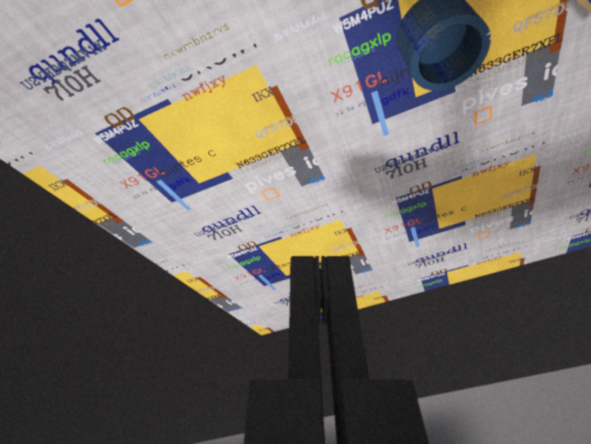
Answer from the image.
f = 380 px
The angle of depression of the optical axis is 37 deg.
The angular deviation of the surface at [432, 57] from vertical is 90 deg.
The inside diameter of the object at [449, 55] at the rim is 31mm.
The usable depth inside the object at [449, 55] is 20mm.
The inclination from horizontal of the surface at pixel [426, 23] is 90 deg.
